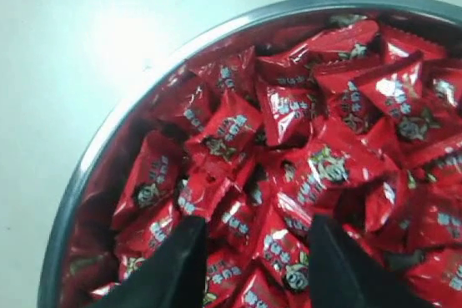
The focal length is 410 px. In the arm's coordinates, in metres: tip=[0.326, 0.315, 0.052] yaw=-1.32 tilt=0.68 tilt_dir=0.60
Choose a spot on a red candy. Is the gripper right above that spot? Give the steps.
Red candy: at (283, 256)
Spot straight below the gripper: (288, 246)
Offset right in the image ≈ -0.002 m
Offset up in the image ≈ -0.004 m
Image right, in the arm's axes = (cos(yaw), sin(yaw)) = (cos(-1.32), sin(-1.32)) = (0.248, -0.969)
Image up, in the arm's axes = (-sin(yaw), cos(yaw)) = (0.969, 0.248)
Move = offset right * image right + offset up * image up = -0.002 * (0.248, -0.969) + (-0.004) * (0.969, 0.248) = (-0.004, 0.001) m
Target = tip + move = (0.326, 0.315) + (-0.004, 0.001) = (0.322, 0.316) m
Length of the move = sqrt((-0.004)^2 + 0.001^2) = 0.004 m
Lined up (within 0.02 m)? 0.004 < 0.02, so yes
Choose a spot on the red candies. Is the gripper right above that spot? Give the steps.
Red candies: at (328, 164)
Spot straight below the gripper: (288, 246)
Offset right in the image ≈ 0.017 m
Offset up in the image ≈ 0.031 m
Image right, in the arm's axes = (cos(yaw), sin(yaw)) = (cos(-1.32), sin(-1.32)) = (0.248, -0.969)
Image up, in the arm's axes = (-sin(yaw), cos(yaw)) = (0.969, 0.248)
Move = offset right * image right + offset up * image up = 0.017 * (0.248, -0.969) + 0.031 * (0.969, 0.248) = (0.034, -0.009) m
Target = tip + move = (0.326, 0.315) + (0.034, -0.009) = (0.360, 0.306) m
Length of the move = sqrt(0.034^2 + (-0.009)^2) = 0.035 m
Lined up (within 0.02 m)? 0.035 >= 0.02, so no
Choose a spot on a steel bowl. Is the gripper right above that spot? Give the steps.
Steel bowl: at (96, 148)
Spot straight below the gripper: (288, 246)
Offset right in the image ≈ -0.085 m
Offset up in the image ≈ 0.041 m
Image right, in the arm's axes = (cos(yaw), sin(yaw)) = (cos(-1.32), sin(-1.32)) = (0.248, -0.969)
Image up, in the arm's axes = (-sin(yaw), cos(yaw)) = (0.969, 0.248)
Move = offset right * image right + offset up * image up = -0.085 * (0.248, -0.969) + 0.041 * (0.969, 0.248) = (0.019, 0.093) m
Target = tip + move = (0.326, 0.315) + (0.019, 0.093) = (0.345, 0.408) m
Length of the move = sqrt(0.019^2 + 0.093^2) = 0.095 m
Lined up (within 0.02 m)? 0.095 >= 0.02, so no
